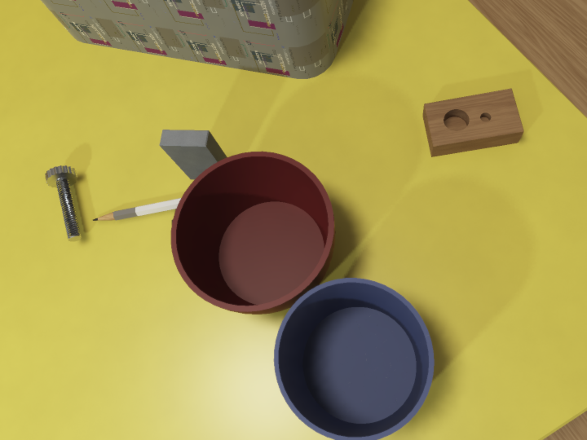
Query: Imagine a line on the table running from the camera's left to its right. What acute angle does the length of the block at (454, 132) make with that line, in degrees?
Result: Approx. 6 deg.
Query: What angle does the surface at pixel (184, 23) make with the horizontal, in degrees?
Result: Approx. 90 deg.
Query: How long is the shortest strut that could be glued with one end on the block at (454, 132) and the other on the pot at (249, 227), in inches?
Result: Approx. 4.3 inches.
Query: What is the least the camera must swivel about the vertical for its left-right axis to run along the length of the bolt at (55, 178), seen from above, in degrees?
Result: Approx. 70 deg.
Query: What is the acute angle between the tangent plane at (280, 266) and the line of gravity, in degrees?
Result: Approx. 90 deg.
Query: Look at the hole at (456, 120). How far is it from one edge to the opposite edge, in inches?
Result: Approx. 0.8 inches.
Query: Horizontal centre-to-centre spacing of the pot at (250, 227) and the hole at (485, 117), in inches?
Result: Approx. 8.6 inches.
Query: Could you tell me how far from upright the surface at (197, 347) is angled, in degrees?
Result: Approx. 90 deg.
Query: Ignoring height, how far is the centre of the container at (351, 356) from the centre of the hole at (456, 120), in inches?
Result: Approx. 8.7 inches.
